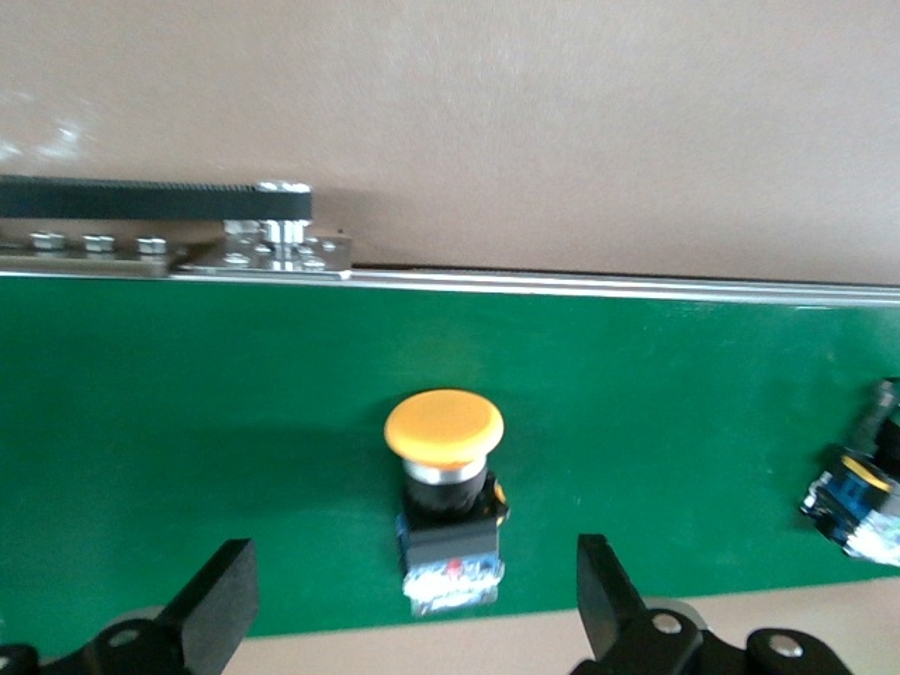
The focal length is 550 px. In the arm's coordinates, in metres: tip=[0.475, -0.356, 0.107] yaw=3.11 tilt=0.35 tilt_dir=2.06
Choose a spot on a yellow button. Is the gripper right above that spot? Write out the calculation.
Yellow button: at (442, 428)
Going straight down, the gripper lands at: (410, 497)
Gap right in the picture ≈ 0.012 m
Gap up in the picture ≈ 0.025 m
Picture right, in the arm's axes = (cos(yaw), sin(yaw)) = (cos(3.11), sin(3.11)) = (-1.000, 0.032)
Picture up, in the arm's axes = (-sin(yaw), cos(yaw)) = (-0.032, -1.000)
Move = gap right · picture right + gap up · picture up = 0.012 · (-1.000, 0.032) + 0.025 · (-0.032, -1.000) = (-0.013, -0.025) m
New position = tip + move = (0.475, -0.356) + (-0.013, -0.025) = (0.462, -0.381) m
Distance to move = √((-0.013)² + (-0.025)²) = 0.028 m
Lined up (within 0.02 m)? 0.028 ≥ 0.02, so no
